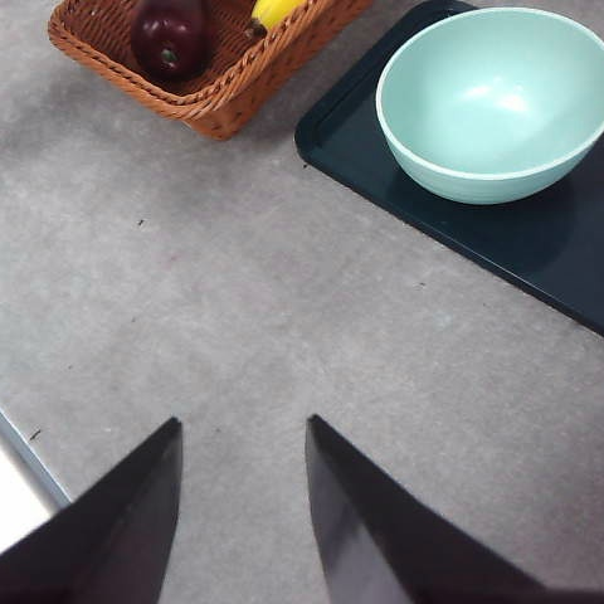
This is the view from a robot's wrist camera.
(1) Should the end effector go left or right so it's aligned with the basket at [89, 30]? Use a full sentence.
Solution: Compared with the jaws, the basket is off to the left.
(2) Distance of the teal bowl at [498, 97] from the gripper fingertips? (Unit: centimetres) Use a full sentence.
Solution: Distance from the claw tips to the teal bowl is estimated at 32.6 centimeters.
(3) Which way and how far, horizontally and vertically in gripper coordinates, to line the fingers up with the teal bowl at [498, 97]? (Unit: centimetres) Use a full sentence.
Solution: Aligning the claw with the teal bowl at [498, 97] in the gripper's frame takes 16.2 centimeters to the right and 6.1 centimeters up.
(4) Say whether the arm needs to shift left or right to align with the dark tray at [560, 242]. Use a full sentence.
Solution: Compared with the jaws, the dark tray is off to the right.
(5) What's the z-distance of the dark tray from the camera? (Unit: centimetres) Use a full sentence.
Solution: The camera is separated from the dark tray by 31.3 centimeters.
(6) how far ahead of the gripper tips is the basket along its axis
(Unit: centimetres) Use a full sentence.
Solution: The forward offset of the basket from the gripper's fingertips along the approach axis is 39.2 centimeters.
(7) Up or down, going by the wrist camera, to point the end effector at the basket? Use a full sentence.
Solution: Per the wrist feed, pointing the jaws at the basket needs a move up.
